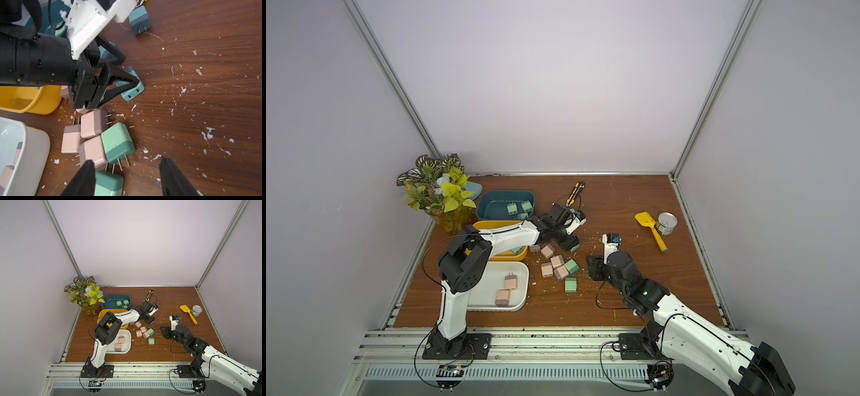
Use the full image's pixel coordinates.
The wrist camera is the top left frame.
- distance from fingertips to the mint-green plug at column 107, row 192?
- 12.8 cm
